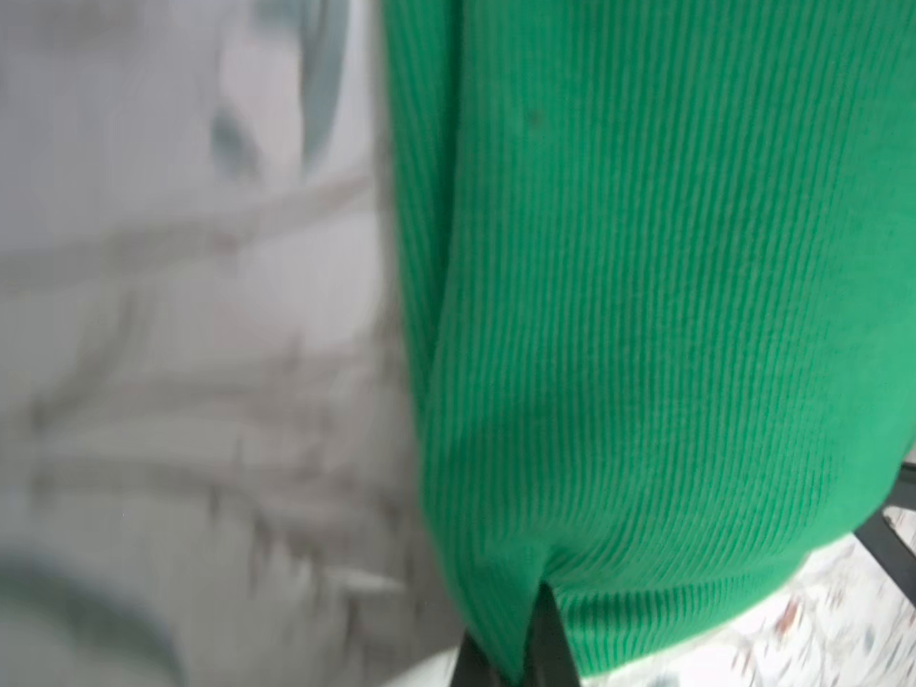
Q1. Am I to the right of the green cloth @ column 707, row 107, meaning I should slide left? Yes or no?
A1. No

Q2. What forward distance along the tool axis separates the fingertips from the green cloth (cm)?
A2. 1.8 cm

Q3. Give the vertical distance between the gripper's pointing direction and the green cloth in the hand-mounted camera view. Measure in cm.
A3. 8.4 cm up

